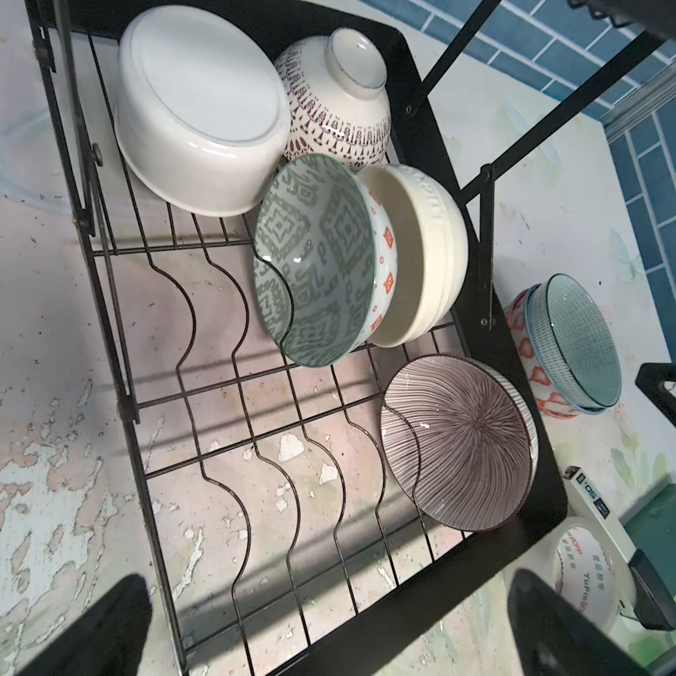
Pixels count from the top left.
[request] If the robot picked up the white bowl at (201, 128), would it need to carry it left or right to reach the patterned bowl at (322, 233)?
[reply] Right
[request] So in this shot, is the white bowl at (201, 128) right or left of the dish rack at (329, 576)?
[reply] Left
[request] With the dish rack at (329, 576) as the fixed target, is the patterned bowl at (322, 233) moved down or up in the image?
[reply] Down
[request] Determine whether a 50 mm forward translation of the gripper leaves the fingertips short of the point level with the dish rack at (329, 576). True or false?
[reply] True
